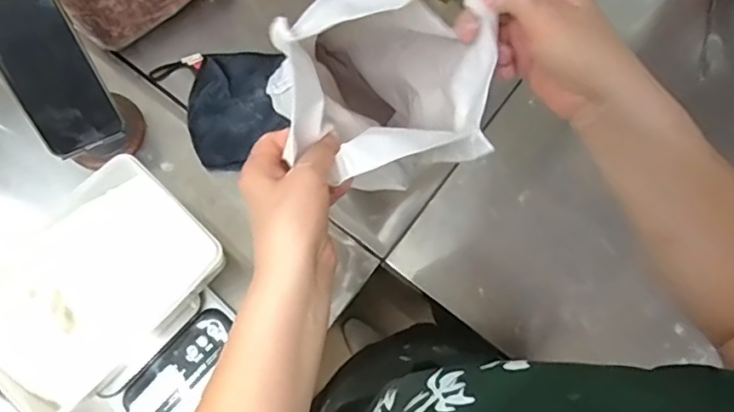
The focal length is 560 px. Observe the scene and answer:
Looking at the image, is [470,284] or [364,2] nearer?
[364,2]

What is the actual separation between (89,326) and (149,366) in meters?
0.074

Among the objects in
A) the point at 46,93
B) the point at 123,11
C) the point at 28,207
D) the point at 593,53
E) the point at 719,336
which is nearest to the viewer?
the point at 593,53

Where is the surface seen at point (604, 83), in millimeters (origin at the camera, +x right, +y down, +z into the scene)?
(145, -75, 342)

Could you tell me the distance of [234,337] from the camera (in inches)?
13.32

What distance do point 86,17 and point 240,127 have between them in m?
0.204

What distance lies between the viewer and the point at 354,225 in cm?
64.1

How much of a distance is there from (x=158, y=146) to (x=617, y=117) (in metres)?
0.492

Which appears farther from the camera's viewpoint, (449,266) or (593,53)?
(449,266)

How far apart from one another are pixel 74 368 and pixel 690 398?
0.511 meters

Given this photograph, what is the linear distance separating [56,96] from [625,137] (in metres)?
0.509

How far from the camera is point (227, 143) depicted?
0.616 metres

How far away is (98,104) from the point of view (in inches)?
21.76

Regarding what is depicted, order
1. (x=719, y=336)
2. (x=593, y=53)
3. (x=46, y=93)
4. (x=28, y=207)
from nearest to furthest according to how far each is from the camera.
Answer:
1. (x=593, y=53)
2. (x=719, y=336)
3. (x=46, y=93)
4. (x=28, y=207)

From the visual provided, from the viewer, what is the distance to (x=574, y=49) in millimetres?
339

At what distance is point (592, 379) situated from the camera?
0.326m

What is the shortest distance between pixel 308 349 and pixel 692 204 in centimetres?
26.0

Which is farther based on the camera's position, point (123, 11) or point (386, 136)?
point (123, 11)

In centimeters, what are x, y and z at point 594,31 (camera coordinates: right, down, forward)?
(13.8, -10.7, 33.9)

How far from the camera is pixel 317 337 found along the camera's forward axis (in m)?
0.354

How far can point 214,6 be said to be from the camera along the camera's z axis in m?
0.688

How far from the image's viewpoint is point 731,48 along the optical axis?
2.376ft

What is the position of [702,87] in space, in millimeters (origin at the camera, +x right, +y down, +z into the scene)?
(433, -155, 730)
